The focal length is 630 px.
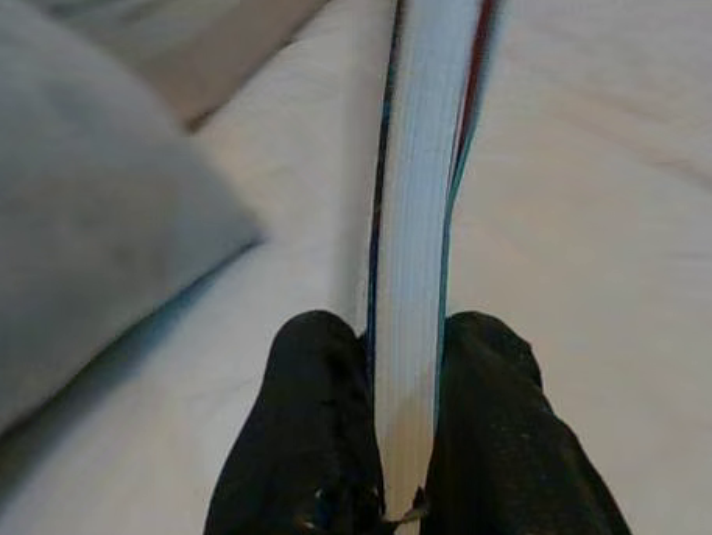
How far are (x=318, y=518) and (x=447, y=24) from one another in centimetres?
5.6

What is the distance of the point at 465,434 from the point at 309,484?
1.8 cm

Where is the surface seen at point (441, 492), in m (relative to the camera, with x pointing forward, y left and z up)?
(0.071, -0.010, -0.025)

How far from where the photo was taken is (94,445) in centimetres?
32.2

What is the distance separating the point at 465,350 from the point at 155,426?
0.290 meters

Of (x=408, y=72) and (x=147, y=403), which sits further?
(x=147, y=403)

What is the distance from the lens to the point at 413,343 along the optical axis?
0.251 ft

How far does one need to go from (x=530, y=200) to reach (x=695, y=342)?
0.164 metres

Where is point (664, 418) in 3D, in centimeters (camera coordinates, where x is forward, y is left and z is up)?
(32.2, -15.6, -7.7)

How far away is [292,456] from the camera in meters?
0.064

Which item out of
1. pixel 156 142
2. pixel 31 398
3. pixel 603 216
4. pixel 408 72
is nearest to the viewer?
pixel 408 72

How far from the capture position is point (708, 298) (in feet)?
1.281

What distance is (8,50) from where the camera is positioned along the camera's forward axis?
0.328 metres

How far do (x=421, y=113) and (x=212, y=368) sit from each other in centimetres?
31.0

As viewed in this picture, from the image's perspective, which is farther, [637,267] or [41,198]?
[637,267]

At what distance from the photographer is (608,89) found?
629 millimetres

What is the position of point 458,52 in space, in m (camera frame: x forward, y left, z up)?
(0.076, -0.012, 0.025)

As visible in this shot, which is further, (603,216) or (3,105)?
(603,216)

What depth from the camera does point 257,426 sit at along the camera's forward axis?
69mm

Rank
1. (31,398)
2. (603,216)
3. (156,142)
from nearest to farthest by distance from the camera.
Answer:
(31,398) < (156,142) < (603,216)

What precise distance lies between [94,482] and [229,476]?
10.99 inches

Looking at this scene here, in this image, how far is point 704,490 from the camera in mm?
290

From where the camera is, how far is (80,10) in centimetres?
49.4
